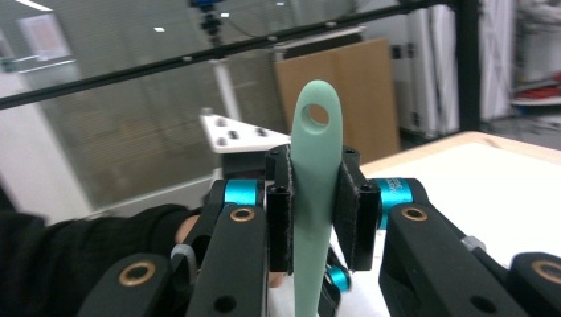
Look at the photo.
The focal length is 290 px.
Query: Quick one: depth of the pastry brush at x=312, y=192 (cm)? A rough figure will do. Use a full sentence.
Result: The estimated depth of the pastry brush at x=312, y=192 from the camera is 10 centimeters.
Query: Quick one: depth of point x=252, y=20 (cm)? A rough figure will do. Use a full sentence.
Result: Point x=252, y=20 has a depth from the camera of 232 centimeters.
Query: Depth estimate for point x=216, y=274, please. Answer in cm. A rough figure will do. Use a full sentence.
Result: Point x=216, y=274 has a depth from the camera of 5 centimeters.
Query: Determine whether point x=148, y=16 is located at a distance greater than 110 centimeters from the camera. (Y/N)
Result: Y.
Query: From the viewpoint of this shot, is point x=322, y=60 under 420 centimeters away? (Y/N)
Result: Y.
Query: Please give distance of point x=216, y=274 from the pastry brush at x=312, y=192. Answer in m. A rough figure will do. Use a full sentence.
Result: A string stretched from point x=216, y=274 to the pastry brush at x=312, y=192 would measure 0.05 meters.
